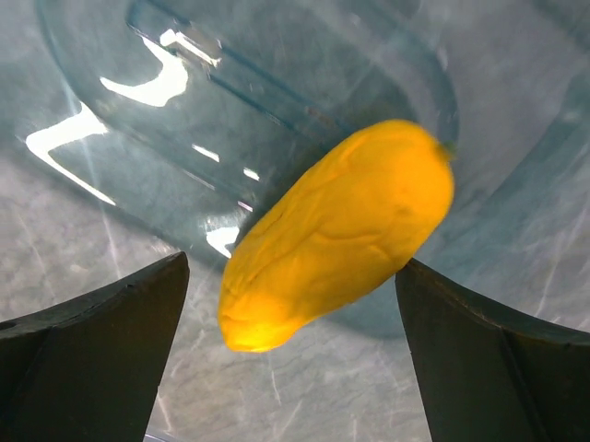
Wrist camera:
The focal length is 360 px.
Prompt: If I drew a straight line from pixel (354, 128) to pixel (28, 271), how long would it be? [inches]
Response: 7 inches

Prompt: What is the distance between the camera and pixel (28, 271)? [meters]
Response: 0.19 meters

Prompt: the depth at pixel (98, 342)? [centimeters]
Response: 9 centimeters

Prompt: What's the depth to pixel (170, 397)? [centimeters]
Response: 23 centimeters

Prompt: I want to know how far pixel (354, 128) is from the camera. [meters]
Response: 0.16 meters

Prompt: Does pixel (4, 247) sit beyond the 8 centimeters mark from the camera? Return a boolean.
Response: true

